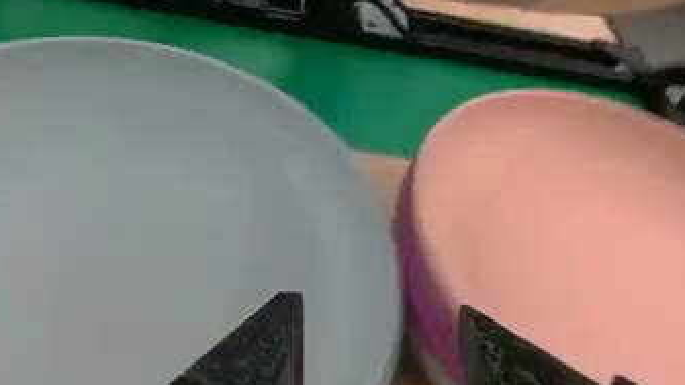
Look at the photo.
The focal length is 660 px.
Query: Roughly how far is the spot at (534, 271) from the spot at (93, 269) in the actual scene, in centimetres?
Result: 17.7
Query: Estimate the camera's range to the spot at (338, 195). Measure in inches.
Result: 10.6
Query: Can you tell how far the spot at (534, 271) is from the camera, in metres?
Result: 0.278
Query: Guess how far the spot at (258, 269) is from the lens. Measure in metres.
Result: 0.260
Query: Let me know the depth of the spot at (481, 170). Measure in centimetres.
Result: 28.7
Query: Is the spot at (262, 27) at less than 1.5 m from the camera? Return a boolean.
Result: true
